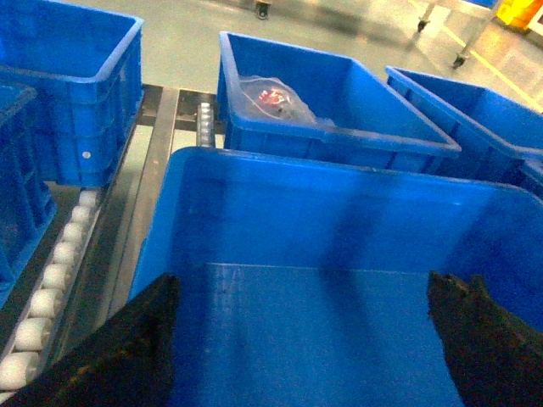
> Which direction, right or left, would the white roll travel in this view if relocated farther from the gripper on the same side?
left
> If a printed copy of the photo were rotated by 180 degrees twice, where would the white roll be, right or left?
left
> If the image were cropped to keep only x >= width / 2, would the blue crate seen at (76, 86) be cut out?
yes
